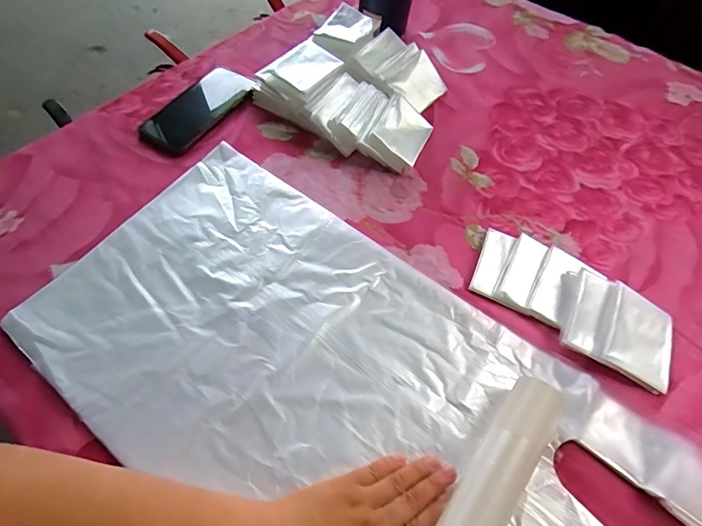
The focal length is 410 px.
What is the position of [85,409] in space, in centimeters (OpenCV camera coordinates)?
(-22.5, 12.5, 32.8)

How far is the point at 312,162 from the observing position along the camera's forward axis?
1.645ft

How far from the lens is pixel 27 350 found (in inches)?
13.77

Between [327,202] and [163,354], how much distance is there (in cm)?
23.9

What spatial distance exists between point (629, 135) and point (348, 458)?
1.755 feet

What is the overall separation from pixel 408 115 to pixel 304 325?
0.978ft

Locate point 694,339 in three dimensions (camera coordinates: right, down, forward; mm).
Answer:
(326, 74, 436)

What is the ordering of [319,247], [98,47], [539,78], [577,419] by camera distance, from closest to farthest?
1. [577,419]
2. [319,247]
3. [539,78]
4. [98,47]

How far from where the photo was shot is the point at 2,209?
42.2 cm

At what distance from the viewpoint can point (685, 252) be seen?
19.36 inches

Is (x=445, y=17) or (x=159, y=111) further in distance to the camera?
(x=445, y=17)

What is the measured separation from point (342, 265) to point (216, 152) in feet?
0.708

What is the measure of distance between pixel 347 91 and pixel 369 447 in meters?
0.411

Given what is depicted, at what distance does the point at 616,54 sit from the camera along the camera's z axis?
667mm

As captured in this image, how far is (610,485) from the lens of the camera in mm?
359

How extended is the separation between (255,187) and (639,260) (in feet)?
1.401

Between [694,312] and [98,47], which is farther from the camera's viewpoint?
[98,47]

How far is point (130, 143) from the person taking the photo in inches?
18.96

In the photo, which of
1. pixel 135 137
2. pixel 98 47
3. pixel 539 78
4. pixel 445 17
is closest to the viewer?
pixel 135 137

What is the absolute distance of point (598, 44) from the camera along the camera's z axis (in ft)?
2.231

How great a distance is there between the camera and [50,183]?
17.36 inches

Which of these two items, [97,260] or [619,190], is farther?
[619,190]

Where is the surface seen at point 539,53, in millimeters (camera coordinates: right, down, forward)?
(277, -313, 652)
